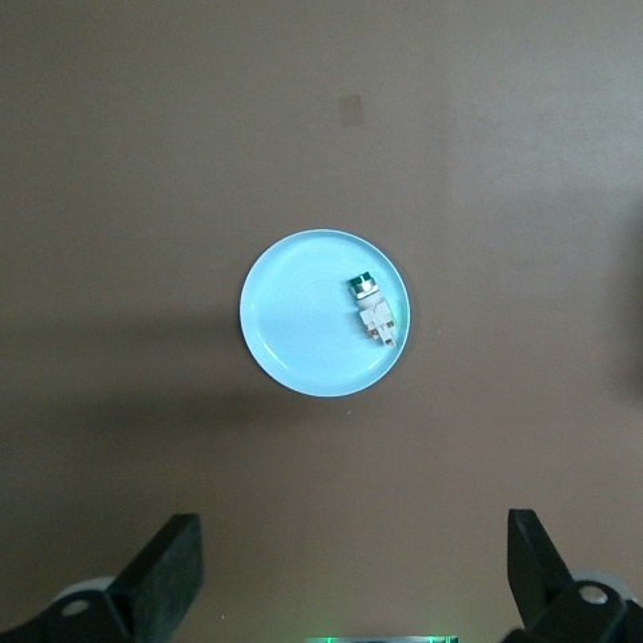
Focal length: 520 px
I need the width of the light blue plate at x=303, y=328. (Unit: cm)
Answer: I'd say 18.5cm.
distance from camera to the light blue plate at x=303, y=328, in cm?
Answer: 57.9cm.
